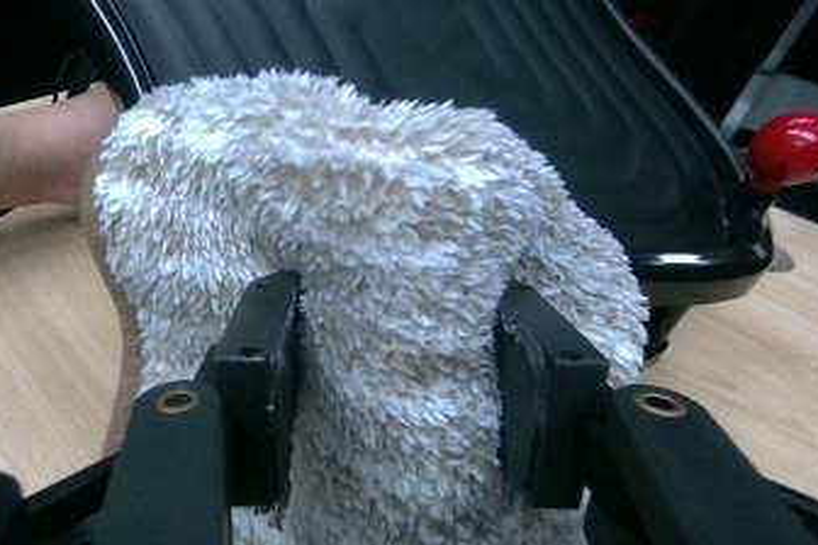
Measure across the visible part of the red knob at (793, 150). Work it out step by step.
Physical span ≈ 2.4 cm
Edge pixels: (782, 116), (804, 181)
Span in the image = √((804 − 782)² + (181 − 116)²) = 69 px
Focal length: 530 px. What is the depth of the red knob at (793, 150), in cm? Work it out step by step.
Distance from the camera = focal length × physical span ÷ span in the image = 530 × 2.4 ÷ 69 = 18.4 cm
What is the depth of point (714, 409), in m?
0.301
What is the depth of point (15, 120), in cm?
30.2
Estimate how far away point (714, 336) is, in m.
0.344
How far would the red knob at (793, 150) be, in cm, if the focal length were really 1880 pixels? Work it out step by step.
Distance from the camera = focal length × physical span ÷ span in the image = 1880 × 2.4 ÷ 69 = 65.4 cm
